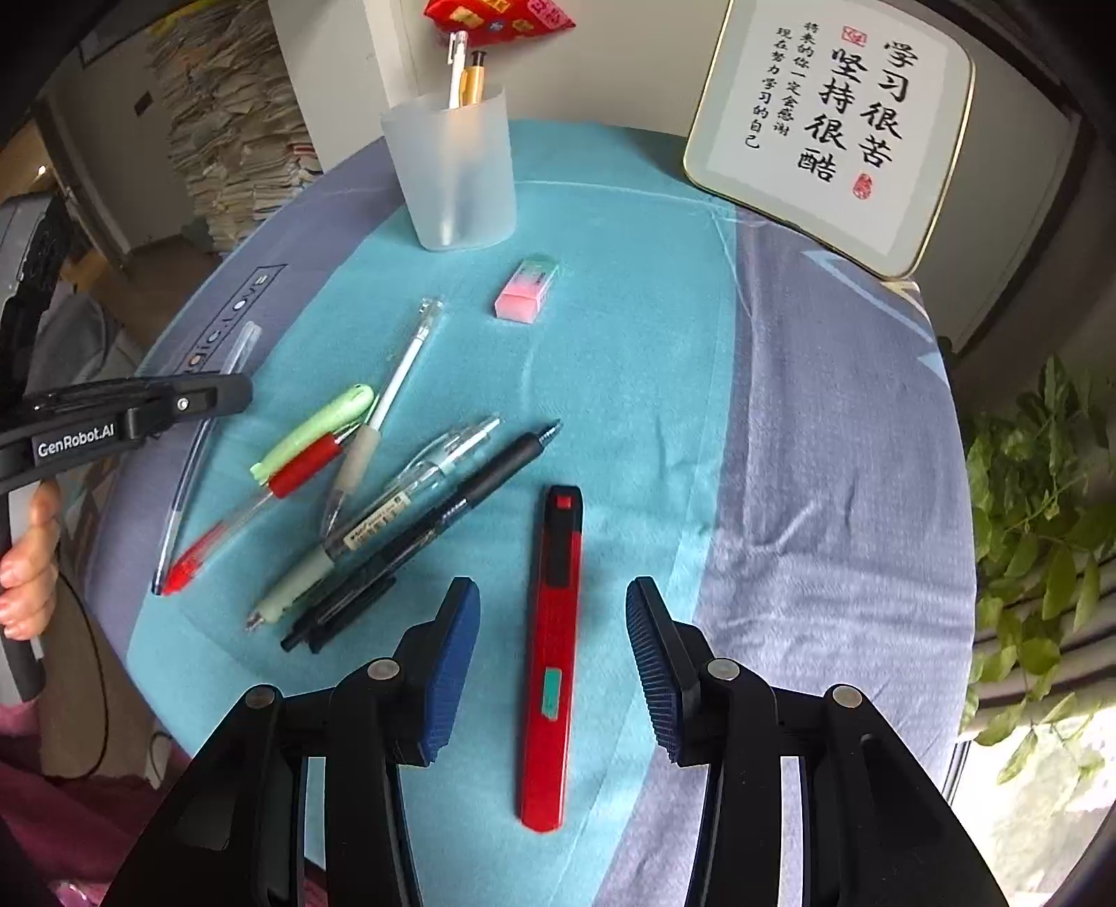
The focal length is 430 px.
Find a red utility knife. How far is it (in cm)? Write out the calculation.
Pixel: (552, 663)
Edges: (527, 658), (575, 661)
Size in pixels = √((575 - 527)² + (661 - 658)²) = 48 px
Physical size ≈ 1.5 cm
Depth = focal length · physical size / size in pixels = 430 · 1.5 / 48 = 13.4 cm
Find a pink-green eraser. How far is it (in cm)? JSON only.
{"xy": [529, 287], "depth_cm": 20.0}
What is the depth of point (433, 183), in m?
0.19
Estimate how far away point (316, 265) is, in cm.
24.8
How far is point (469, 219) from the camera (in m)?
0.22
